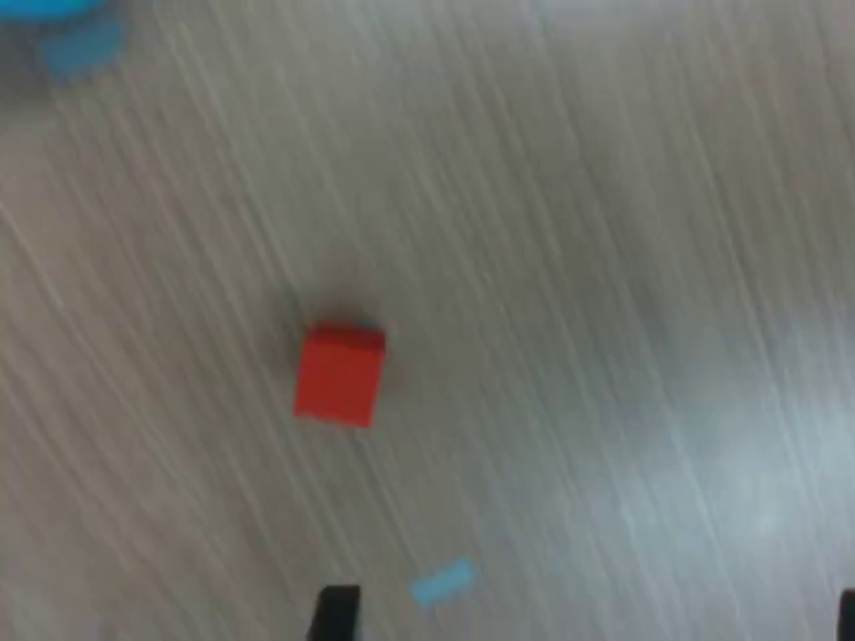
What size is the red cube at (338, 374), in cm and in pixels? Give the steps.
Physical size ~ 3.1 cm
Endpoints: (331, 420), (347, 328)
Size in pixels = sqrt((347 - 331)**2 + (420 - 328)**2) = 93 px
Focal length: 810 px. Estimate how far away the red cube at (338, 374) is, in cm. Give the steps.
Depth = focal length * physical size / size in pixels = 810 * 3.1 / 93 = 27.0 cm
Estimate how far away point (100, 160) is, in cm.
25.5
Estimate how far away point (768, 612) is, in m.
0.309
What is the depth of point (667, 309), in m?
0.277
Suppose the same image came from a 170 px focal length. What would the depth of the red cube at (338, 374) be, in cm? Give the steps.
Depth = focal length * physical size / size in pixels = 170 * 3.1 / 93 = 5.7 cm
